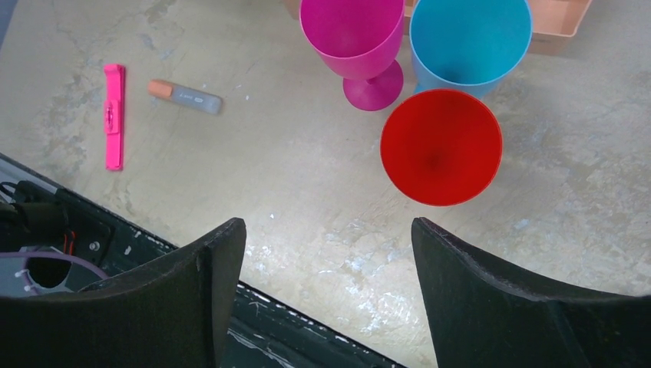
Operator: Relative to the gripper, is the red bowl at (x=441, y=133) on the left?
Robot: no
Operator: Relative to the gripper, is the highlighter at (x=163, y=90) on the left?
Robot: yes
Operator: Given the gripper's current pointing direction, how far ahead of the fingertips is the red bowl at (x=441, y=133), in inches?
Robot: Around 5.0 inches forward.
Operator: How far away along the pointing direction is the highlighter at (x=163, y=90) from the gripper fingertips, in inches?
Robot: Close to 12.6 inches.
